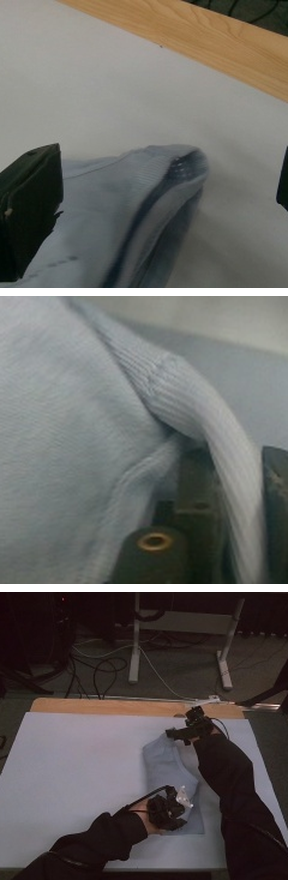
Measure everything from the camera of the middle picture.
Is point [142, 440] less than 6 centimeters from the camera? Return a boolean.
false

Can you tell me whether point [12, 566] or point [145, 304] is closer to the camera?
point [12, 566]

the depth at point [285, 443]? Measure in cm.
13.7 centimeters

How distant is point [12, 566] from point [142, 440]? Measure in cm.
5.3 centimeters

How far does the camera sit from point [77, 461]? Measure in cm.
12.7 centimeters

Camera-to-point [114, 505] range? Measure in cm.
12.3 centimeters

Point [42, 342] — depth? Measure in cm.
13.8 centimeters

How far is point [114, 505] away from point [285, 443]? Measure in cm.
6.5 centimeters

